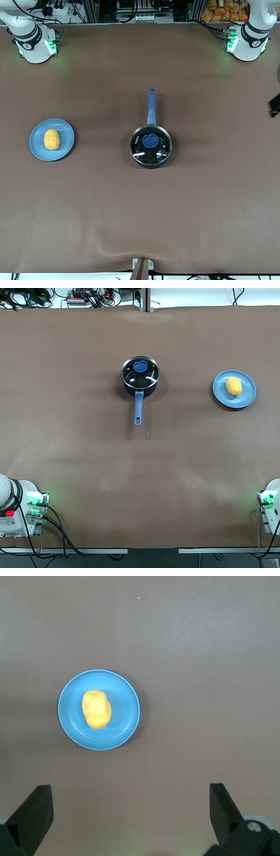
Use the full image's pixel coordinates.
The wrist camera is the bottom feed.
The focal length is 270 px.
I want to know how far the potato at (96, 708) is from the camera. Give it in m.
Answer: 0.605 m
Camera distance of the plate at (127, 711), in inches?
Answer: 25.5 in
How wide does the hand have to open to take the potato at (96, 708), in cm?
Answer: 6.6 cm
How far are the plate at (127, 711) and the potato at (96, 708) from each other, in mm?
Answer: 79 mm
